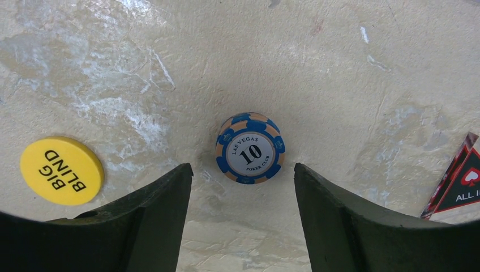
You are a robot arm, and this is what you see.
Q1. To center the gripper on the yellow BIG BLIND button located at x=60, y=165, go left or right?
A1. Left.

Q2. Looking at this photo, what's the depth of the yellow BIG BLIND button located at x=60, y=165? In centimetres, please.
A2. It's about 15.7 centimeters away.

